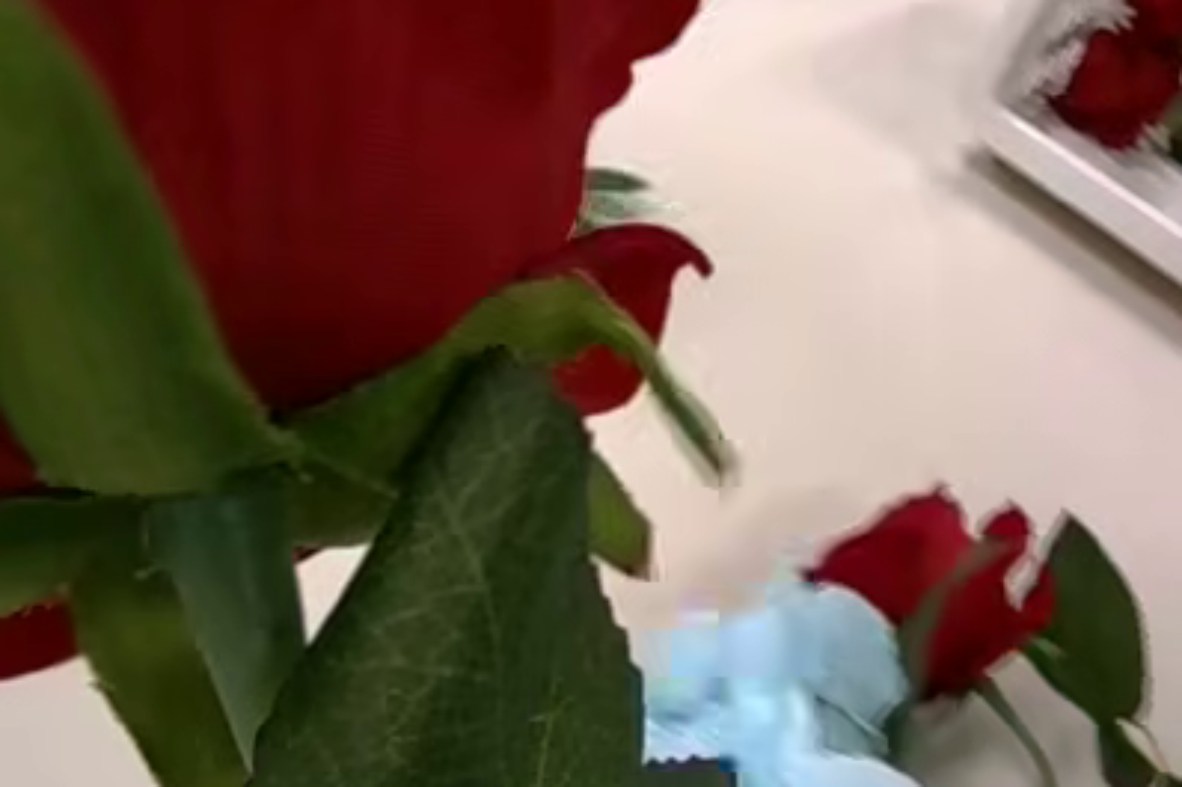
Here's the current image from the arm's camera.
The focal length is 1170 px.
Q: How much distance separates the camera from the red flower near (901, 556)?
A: Around 0.385 m.
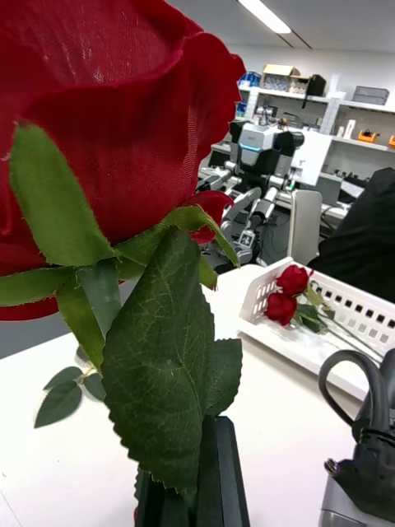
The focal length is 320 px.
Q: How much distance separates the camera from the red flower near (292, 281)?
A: Around 0.723 m.
